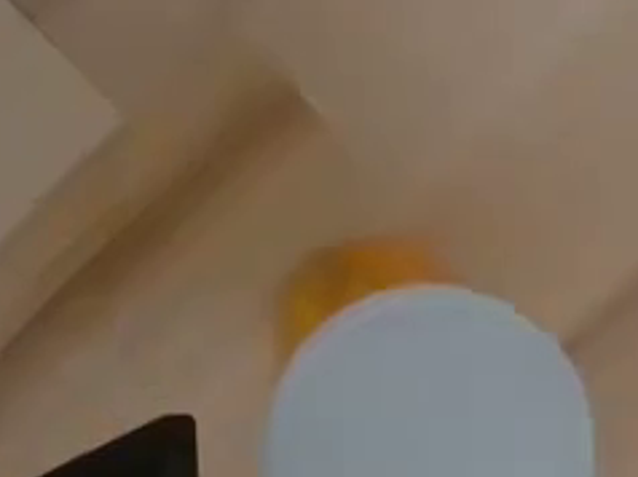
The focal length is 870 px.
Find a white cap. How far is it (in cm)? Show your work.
Location: (432, 438)
Opposite edges: (266, 450), (593, 450)
Size in pixels = 593 − 266 = 327 px
Real size ≈ 4.3 cm
Distance from the camera = focal length × real size ÷ size in pixels = 870 × 4.3 ÷ 327 = 11.4 cm
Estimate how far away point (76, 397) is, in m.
0.169
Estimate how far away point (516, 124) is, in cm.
17.2
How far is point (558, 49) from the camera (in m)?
0.170
